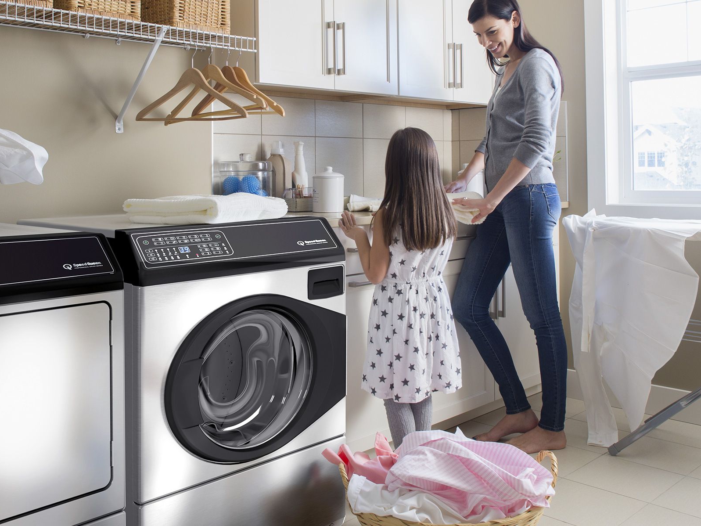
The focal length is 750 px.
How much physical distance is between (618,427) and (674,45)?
4.98 feet

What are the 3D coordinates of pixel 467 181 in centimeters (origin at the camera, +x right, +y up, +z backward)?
(43, 30, -281)

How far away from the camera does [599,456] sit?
2548 mm

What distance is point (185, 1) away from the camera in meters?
2.09

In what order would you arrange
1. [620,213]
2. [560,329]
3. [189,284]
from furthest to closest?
[620,213], [560,329], [189,284]

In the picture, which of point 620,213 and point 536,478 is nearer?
point 536,478

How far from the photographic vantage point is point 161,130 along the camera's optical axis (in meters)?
2.37

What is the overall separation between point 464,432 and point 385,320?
34.0 inches

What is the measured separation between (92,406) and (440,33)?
2057mm

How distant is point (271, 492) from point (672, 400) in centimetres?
188

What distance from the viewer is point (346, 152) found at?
297cm

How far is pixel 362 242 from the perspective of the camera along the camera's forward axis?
7.09 feet

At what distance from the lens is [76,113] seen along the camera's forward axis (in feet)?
7.11

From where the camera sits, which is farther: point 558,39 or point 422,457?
point 558,39

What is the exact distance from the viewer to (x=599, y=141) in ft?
10.2

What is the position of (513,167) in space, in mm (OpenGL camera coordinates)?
(502, 293, -2333)

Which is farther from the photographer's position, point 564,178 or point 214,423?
point 564,178

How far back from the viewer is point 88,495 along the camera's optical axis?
59.9 inches

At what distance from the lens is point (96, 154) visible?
2.22 metres

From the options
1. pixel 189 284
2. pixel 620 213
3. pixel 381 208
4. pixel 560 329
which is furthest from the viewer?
pixel 620 213

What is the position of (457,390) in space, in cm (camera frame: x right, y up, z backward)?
(34, -41, -244)

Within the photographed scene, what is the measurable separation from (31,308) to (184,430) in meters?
0.43

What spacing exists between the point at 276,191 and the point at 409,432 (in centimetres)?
97
